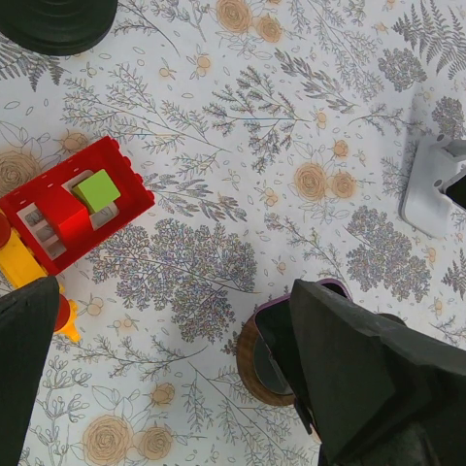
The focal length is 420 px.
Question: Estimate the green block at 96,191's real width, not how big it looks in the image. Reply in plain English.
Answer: A gripper closing on the green block at 96,191 needs an opening of about 27 mm.

